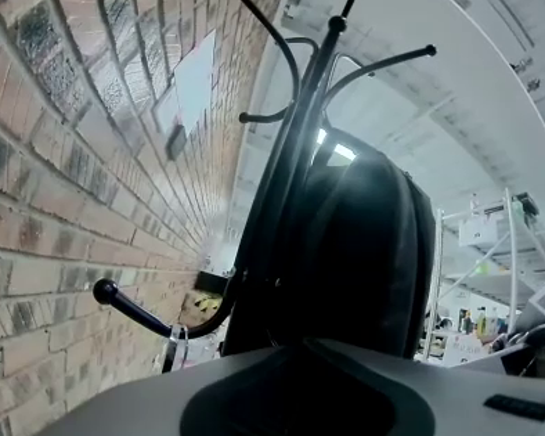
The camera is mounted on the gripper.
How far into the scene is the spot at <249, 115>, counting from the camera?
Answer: Approx. 35.1 cm.
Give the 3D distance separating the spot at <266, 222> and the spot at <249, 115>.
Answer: Approx. 22.7 cm.
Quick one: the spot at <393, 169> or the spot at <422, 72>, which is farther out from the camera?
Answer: The spot at <422, 72>.
